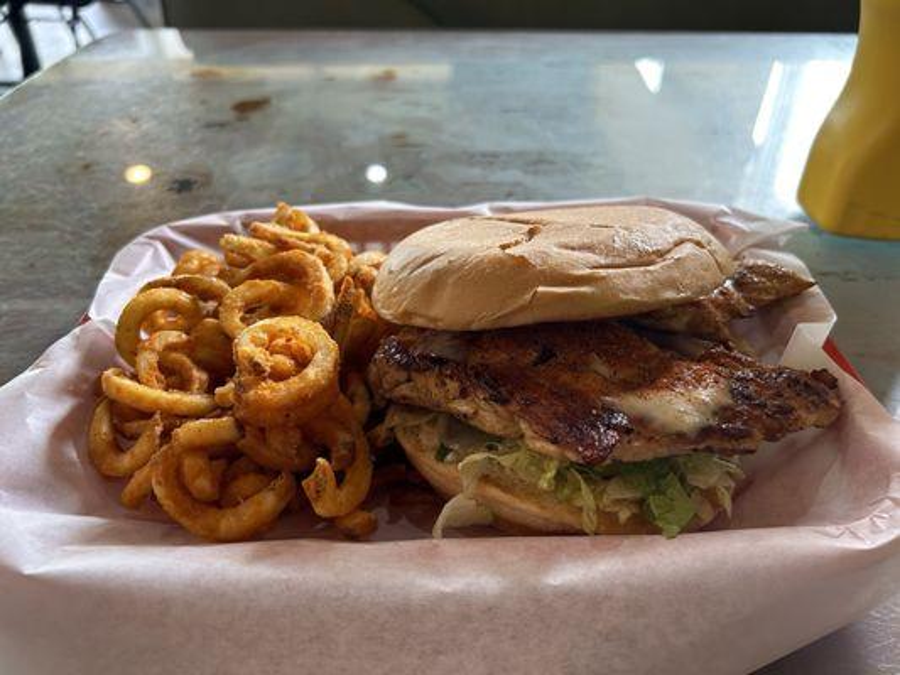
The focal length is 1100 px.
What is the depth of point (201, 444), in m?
0.341
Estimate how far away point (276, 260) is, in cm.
39.7
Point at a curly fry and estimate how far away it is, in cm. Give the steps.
Pixel: (208, 513)
Edge pixels: (164, 453), (269, 525)
Size in the image = √((269 − 164)² + (525 − 453)²) = 127 px
Physical size ≈ 3.8 cm
Depth = focal length × physical size / size in the image = 1100 × 3.8 / 127 = 32.9 cm
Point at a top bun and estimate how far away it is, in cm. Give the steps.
Pixel: (549, 267)
Edge pixels: (377, 284), (725, 250)
Size in the image = √((725 − 377)² + (284 − 250)²) = 350 px
Physical size ≈ 11.0 cm
Depth = focal length × physical size / size in the image = 1100 × 11.0 / 350 = 34.6 cm
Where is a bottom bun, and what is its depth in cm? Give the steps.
Pixel: (510, 498)
Edge pixels: (399, 441), (693, 529)
Size in the image = √((693 − 399)² + (529 − 441)²) = 307 px
Physical size ≈ 9.4 cm
Depth = focal length × physical size / size in the image = 1100 × 9.4 / 307 = 33.7 cm
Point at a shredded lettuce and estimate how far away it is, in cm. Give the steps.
Pixel: (586, 485)
Edge pixels: (397, 421), (728, 498)
Size in the image = √((728 − 397)² + (498 − 421)²) = 340 px
Physical size ≈ 10.3 cm
Depth = focal length × physical size / size in the image = 1100 × 10.3 / 340 = 33.3 cm
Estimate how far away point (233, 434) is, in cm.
34.6
